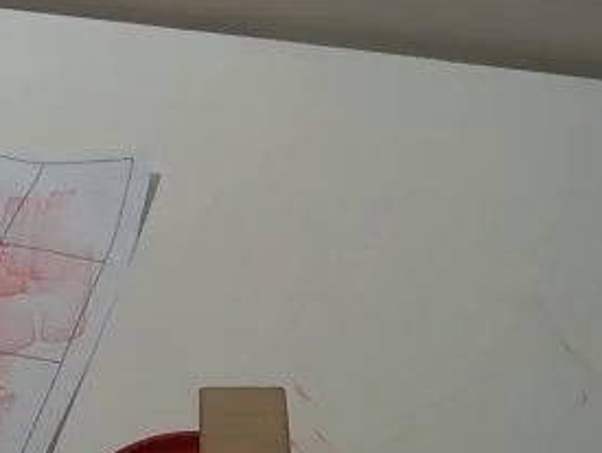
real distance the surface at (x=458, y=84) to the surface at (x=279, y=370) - 5.4 inches
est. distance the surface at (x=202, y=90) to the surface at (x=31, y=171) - 2.7 inches
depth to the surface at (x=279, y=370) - 9.0 inches
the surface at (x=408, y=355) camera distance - 9.2 inches
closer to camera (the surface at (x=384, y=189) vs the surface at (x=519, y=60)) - The surface at (x=384, y=189)
